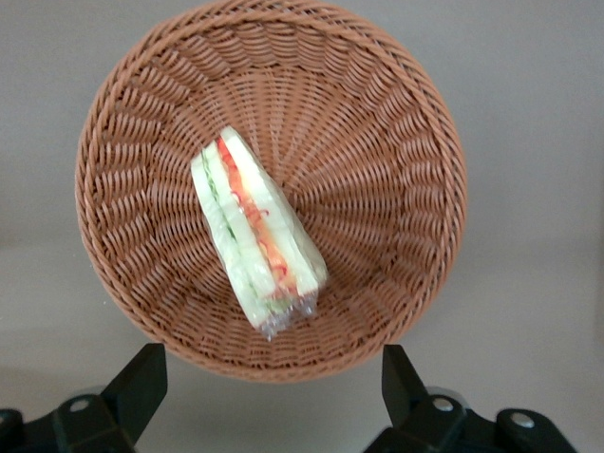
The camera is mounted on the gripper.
<question>In this photo, does the sandwich at pixel column 254, row 232 lie less than 60 centimeters from the point the shot was taken from?
1. Yes
2. No</question>
<answer>1</answer>
<question>Which lies at a shorter distance from the camera: pixel column 421, row 121 or pixel column 542, row 162?
1. pixel column 421, row 121
2. pixel column 542, row 162</question>
<answer>1</answer>
<question>how far away is the basket at pixel column 398, row 170 from the camera in this shot
1. 45.8 centimeters
2. 67.6 centimeters
3. 31.1 centimeters
4. 99.6 centimeters</question>
<answer>3</answer>
<question>Estimate, in the real 3D scene, the distance from the sandwich at pixel column 254, row 232 to the basket at pixel column 398, row 170.
1. 14.3 centimeters
2. 4.8 centimeters
3. 8.3 centimeters</question>
<answer>1</answer>
<question>Range to pixel column 107, row 365?
1. 17.5 centimeters
2. 37.0 centimeters</question>
<answer>2</answer>
<question>In this image, is pixel column 271, row 170 over 40 centimeters away from the camera?
1. Yes
2. No</question>
<answer>2</answer>
<question>Depth reading at pixel column 369, row 141?
1. 66.4 centimeters
2. 30.4 centimeters
3. 145.4 centimeters</question>
<answer>2</answer>
<question>Estimate depth: pixel column 92, row 242.
1. 14.8 centimeters
2. 28.6 centimeters</question>
<answer>2</answer>
